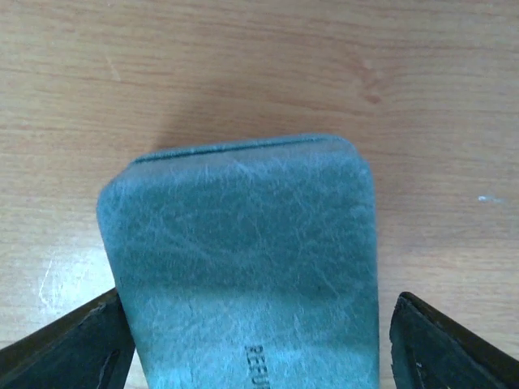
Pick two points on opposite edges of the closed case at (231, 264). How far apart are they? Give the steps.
Physical span ~ 6.4 cm
Endpoints: (111, 267), (376, 261)
Apparent span = sqrt((376 - 111)**2 + (267 - 261)**2) = 265 px
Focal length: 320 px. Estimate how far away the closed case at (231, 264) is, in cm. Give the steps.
Depth = focal length * physical span / apparent span = 320 * 6.4 / 265 = 7.7 cm
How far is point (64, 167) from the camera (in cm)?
10.5
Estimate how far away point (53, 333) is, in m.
0.062
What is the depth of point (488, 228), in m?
0.108
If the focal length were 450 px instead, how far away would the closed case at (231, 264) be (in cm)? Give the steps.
Depth = focal length * physical span / apparent span = 450 * 6.4 / 265 = 10.9 cm
